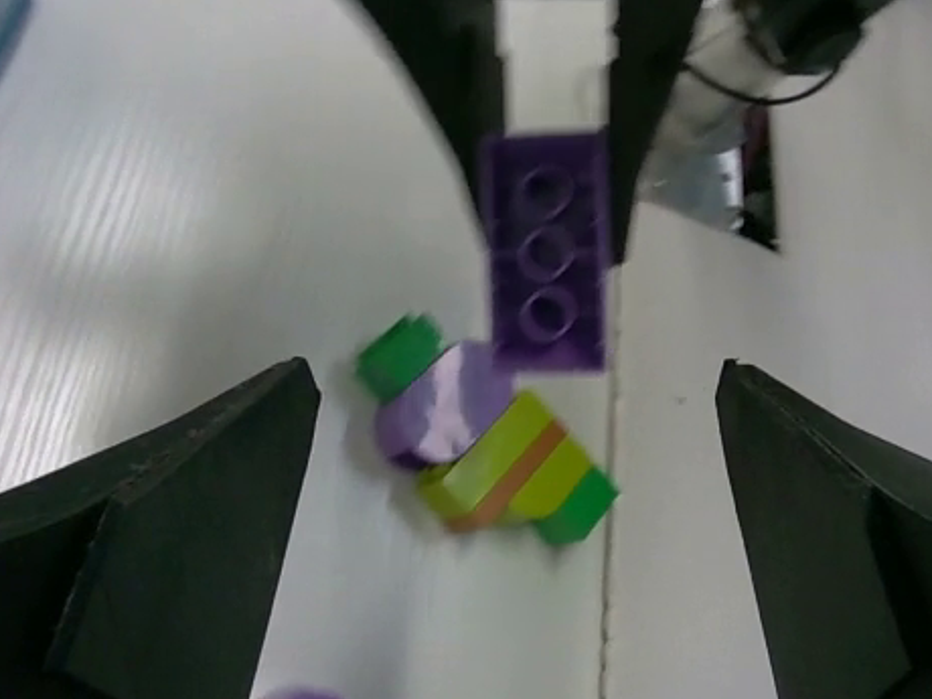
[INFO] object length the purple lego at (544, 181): 62 millimetres
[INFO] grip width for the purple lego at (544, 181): 31 millimetres
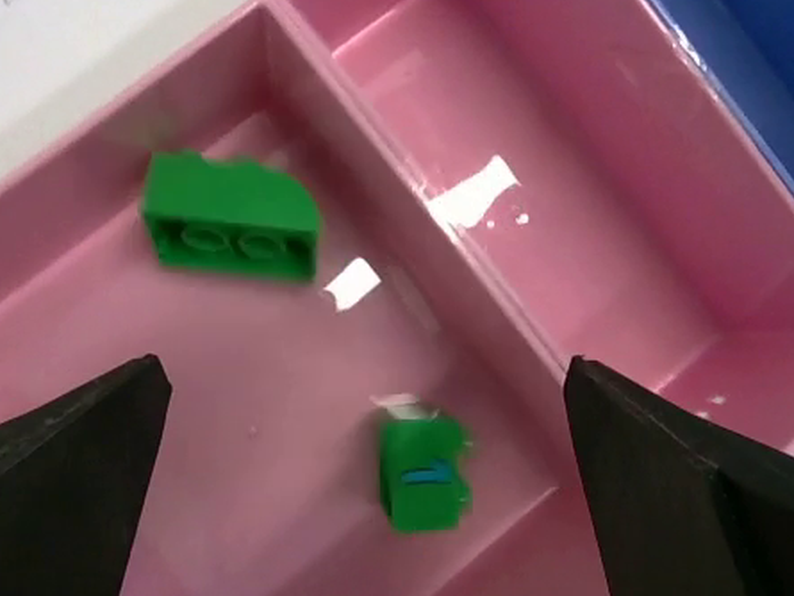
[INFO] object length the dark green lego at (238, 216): 48 millimetres
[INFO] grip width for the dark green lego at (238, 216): 34 millimetres
